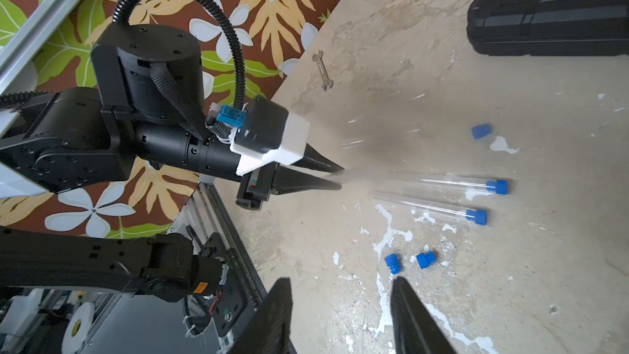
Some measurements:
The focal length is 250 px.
**Question:** how far from the ribbed black plastic case at (583, 14) are the gripper tips right now
A: 0.235 m
B: 0.371 m
C: 0.149 m
D: 0.095 m
**Answer:** B: 0.371 m

